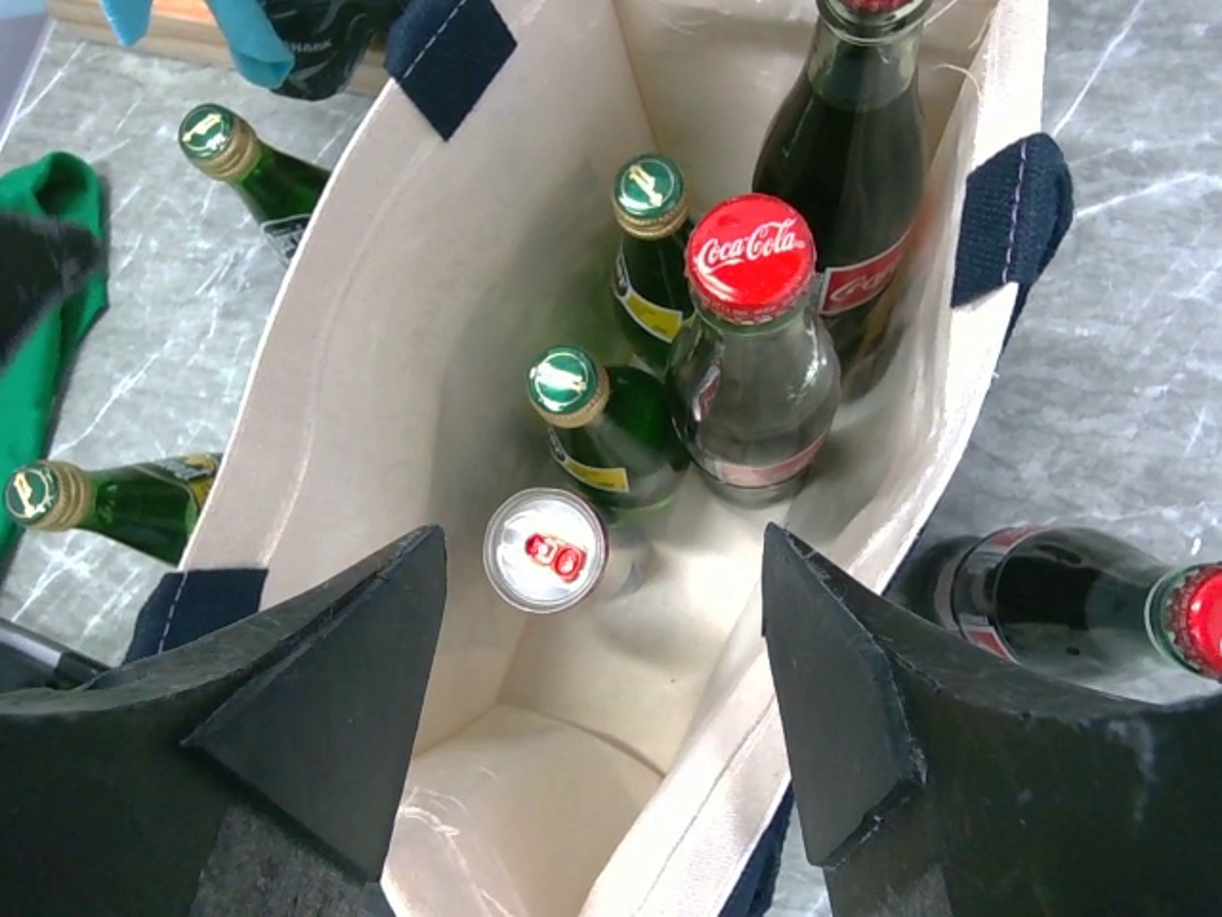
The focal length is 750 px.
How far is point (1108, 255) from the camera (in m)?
0.42
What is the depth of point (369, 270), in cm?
24.0
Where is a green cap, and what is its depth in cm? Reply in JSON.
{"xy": [652, 199], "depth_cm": 26.8}
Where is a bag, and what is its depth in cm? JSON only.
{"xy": [600, 772], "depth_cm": 35.3}
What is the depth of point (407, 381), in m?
0.28
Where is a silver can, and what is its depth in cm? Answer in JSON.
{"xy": [558, 554], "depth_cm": 30.8}
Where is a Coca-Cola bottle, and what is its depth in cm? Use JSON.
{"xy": [842, 153], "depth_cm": 22.4}
